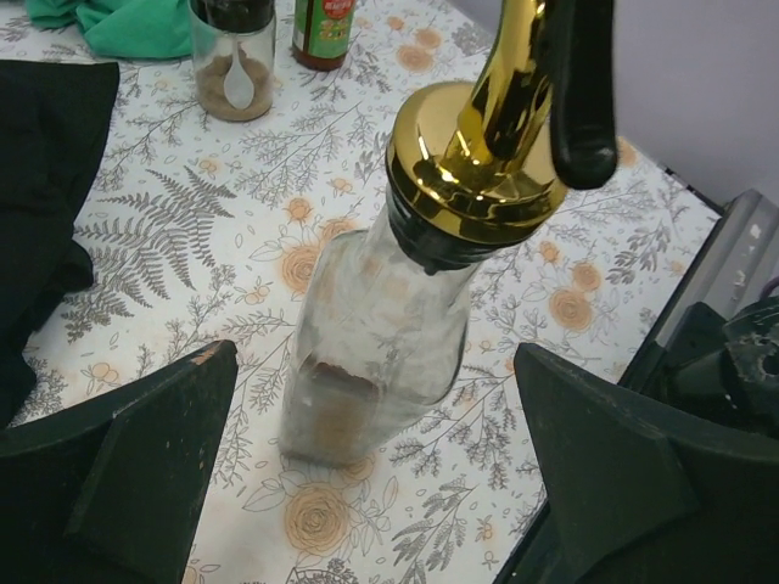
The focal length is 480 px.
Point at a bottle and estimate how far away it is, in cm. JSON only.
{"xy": [323, 21], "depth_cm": 40.9}
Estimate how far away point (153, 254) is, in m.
0.340
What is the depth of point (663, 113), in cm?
51.4
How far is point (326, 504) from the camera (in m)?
0.295
